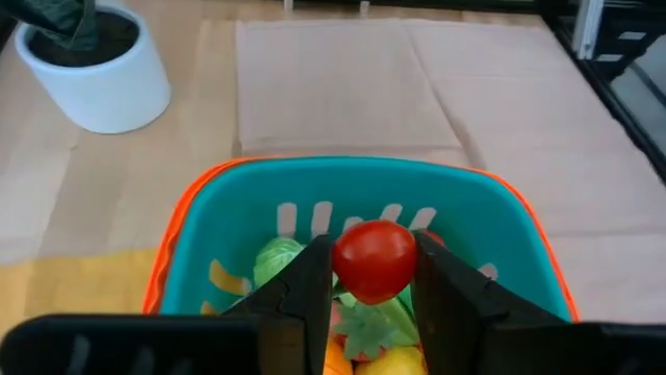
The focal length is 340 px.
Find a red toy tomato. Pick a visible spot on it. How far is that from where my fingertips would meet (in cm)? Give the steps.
Where the fingertips would meet: at (367, 250), depth ≈ 11.0 cm
Red toy tomato: at (376, 254), depth ≈ 9.4 cm
Ahead = object depth - fingertip depth = 9.4 - 11.0 = -1.6 cm
Right of the fingertips ≈ 0.1 cm
Down from the fingertips ≈ -0.2 cm
Total distance = √(ahead² + right² + down²) = √((-1.6)² + 0.1² + (-0.2)²) = 1.6 cm
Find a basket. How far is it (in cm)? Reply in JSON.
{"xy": [257, 199], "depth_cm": 22.5}
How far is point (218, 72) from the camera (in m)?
0.381
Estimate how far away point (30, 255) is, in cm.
25.5
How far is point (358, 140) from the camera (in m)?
0.356
